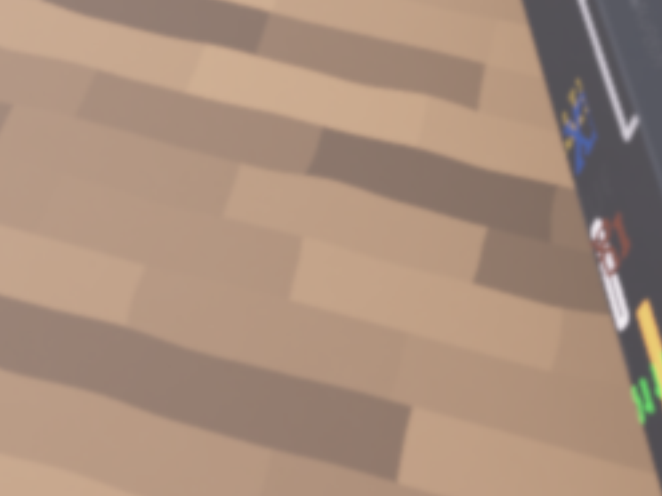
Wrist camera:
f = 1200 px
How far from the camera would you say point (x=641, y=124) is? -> about 9.9 inches
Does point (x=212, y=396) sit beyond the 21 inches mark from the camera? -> no
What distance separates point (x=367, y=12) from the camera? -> about 12.4 inches
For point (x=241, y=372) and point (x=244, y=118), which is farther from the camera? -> point (x=244, y=118)
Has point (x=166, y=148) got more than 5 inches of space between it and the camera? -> yes
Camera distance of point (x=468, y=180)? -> about 11.2 inches
